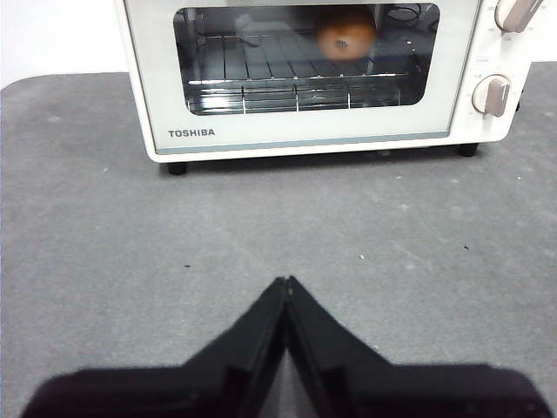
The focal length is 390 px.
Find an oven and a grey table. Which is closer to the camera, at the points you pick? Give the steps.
Oven: pixel (305, 138), depth ≈ 38.7 cm
Grey table: pixel (131, 243), depth ≈ 32.0 cm
Depths: 32.0 < 38.7
Closer to the camera: grey table
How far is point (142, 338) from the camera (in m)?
0.25
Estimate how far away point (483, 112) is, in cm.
38.7
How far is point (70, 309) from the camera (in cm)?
26.5
